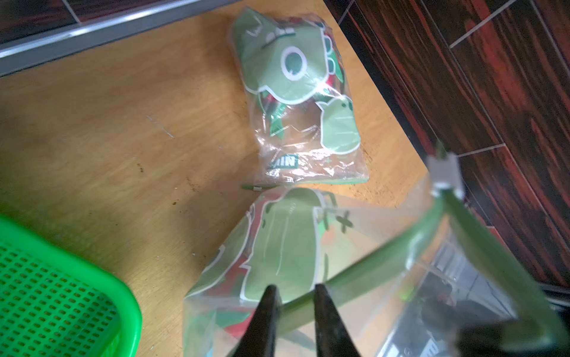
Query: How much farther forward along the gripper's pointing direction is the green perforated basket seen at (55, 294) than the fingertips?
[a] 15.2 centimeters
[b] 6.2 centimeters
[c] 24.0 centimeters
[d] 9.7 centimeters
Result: d
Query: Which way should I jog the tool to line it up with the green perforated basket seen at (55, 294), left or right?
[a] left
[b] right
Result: a
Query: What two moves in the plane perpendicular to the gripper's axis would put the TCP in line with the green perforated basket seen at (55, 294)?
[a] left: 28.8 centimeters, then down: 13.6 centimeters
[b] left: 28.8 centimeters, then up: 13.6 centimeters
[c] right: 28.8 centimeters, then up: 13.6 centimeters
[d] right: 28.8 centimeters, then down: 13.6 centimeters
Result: a
